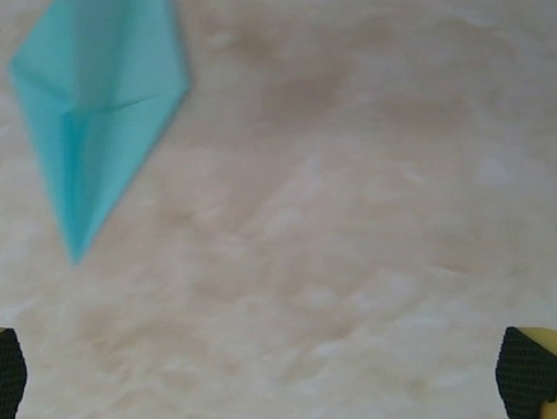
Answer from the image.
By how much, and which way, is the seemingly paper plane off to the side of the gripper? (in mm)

Left: 106 mm

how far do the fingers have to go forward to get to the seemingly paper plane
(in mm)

About 259 mm

